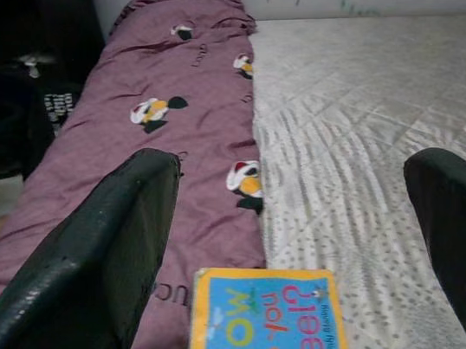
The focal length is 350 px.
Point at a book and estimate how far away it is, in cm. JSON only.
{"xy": [266, 310], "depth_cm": 43.1}
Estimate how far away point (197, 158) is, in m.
0.68
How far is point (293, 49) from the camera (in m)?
1.15
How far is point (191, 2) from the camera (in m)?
1.23
